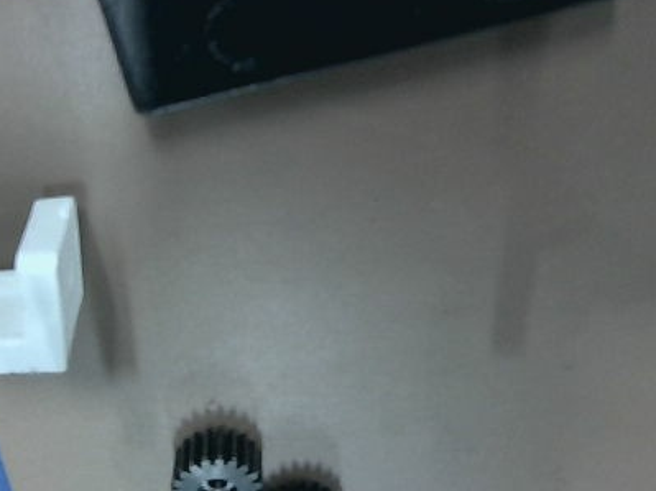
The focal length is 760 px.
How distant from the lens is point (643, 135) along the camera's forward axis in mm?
158

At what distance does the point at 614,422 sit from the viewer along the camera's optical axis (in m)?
0.191

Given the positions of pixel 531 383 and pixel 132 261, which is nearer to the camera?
pixel 132 261

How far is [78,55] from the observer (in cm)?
13.9

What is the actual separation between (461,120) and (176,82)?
0.184 ft

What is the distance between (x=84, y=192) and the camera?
150mm

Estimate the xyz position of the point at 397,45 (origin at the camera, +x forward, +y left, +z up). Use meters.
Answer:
(0.134, -0.012, 0.035)

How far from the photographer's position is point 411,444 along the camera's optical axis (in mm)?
187

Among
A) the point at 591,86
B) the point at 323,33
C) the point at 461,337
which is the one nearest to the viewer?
the point at 323,33

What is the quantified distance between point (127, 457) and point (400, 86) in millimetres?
107

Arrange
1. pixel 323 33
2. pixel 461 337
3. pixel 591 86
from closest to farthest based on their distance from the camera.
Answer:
pixel 323 33, pixel 591 86, pixel 461 337

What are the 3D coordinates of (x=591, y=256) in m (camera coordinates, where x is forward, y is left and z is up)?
(0.170, -0.056, -0.003)

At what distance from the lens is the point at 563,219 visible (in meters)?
0.165

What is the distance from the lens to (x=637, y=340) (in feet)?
0.593

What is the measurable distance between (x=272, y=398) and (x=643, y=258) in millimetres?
88

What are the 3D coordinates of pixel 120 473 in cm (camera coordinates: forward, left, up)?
(18.2, 5.1, -5.6)

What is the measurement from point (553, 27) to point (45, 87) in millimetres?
95

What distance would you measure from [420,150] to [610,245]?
0.048 meters

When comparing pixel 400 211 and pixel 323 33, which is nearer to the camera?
pixel 323 33

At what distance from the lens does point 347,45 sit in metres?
0.133

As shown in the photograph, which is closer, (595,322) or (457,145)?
(457,145)

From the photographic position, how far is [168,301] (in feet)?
0.534

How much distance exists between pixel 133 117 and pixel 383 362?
0.078 metres
